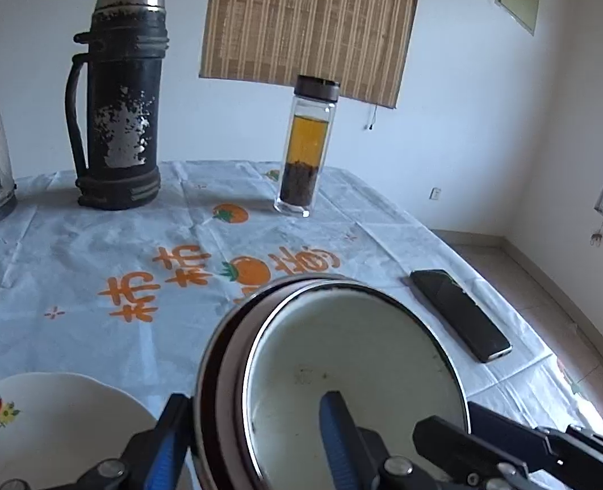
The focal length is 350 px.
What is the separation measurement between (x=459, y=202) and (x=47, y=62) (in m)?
2.887

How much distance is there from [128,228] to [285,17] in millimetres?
1657

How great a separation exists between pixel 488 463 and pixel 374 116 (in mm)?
2147

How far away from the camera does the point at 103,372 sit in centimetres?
22.2

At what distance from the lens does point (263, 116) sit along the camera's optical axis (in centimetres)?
179.2

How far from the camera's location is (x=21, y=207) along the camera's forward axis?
0.422m

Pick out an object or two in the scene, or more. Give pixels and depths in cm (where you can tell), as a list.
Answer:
- black thermos (120,107): 39.1 cm
- white plate (52,482)
- dark-rimmed enamel bowl (353,380): 15.4 cm
- tablecloth (69,266): 32.3 cm
- glass tea bottle (308,147)

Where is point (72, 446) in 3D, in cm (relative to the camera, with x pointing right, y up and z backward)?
(-14.1, -12.0, -15.4)

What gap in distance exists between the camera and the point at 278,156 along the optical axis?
1.933 m

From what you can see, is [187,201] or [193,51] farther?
[193,51]

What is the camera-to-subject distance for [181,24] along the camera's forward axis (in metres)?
1.390

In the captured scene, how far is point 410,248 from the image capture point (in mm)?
537

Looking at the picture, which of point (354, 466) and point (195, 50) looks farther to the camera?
point (195, 50)

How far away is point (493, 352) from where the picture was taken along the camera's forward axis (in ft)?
1.147

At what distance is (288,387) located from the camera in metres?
0.143

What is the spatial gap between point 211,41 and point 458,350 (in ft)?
5.686

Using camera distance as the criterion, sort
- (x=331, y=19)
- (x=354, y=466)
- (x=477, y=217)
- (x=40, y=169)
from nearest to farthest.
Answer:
(x=354, y=466) → (x=40, y=169) → (x=331, y=19) → (x=477, y=217)

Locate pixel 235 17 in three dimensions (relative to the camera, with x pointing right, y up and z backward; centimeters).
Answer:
(-27.9, 117.9, -147.1)
